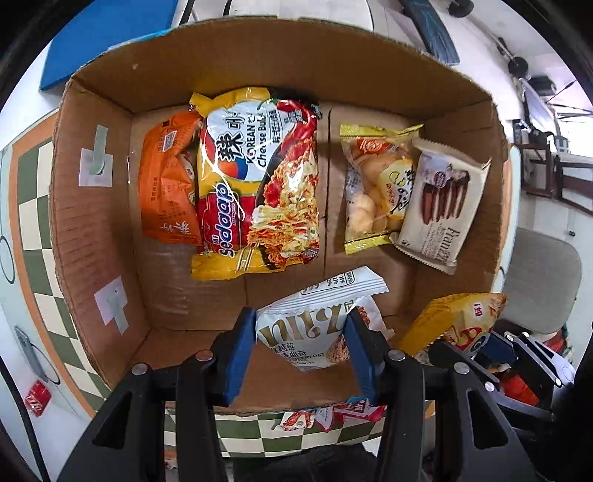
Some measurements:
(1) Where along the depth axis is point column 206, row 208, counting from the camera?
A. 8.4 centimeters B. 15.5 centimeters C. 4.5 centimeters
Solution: B. 15.5 centimeters
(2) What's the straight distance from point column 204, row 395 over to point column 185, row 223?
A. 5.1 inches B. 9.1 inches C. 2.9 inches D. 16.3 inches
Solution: A. 5.1 inches
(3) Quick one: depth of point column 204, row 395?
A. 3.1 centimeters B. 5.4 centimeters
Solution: B. 5.4 centimeters
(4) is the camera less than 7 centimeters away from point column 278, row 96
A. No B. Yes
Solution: A. No
